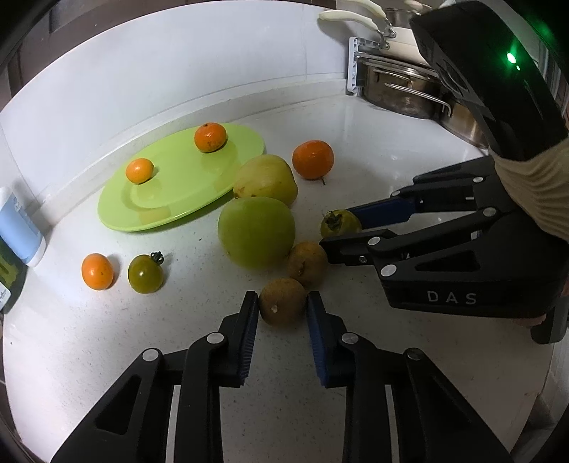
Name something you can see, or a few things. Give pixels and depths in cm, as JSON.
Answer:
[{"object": "brown fruit", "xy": [282, 301], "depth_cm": 10.9}, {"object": "green tomato", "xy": [339, 222], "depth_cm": 13.8}]

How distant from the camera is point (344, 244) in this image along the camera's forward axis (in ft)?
0.411

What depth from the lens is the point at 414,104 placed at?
34.1cm

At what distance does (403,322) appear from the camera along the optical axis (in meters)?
0.118

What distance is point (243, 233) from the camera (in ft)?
0.396

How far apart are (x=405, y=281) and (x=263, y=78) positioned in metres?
0.432

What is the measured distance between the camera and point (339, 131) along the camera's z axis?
0.957 ft

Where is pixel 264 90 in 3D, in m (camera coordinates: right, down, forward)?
(-0.033, -0.290, 0.346)

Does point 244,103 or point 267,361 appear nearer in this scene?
point 267,361

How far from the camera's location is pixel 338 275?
14.3cm

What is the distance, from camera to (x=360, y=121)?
32.6 cm

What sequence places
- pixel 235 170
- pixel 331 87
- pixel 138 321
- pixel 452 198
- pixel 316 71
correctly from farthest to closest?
1. pixel 331 87
2. pixel 316 71
3. pixel 235 170
4. pixel 138 321
5. pixel 452 198

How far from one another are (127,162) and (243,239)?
271 mm

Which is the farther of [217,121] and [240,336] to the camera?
[217,121]

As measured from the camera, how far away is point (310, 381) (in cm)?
10.2

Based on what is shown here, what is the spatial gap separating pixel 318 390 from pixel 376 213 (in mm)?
118

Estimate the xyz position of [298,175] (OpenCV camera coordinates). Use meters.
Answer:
(0.017, -0.068, 0.218)

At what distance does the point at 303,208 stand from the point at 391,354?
0.141 metres
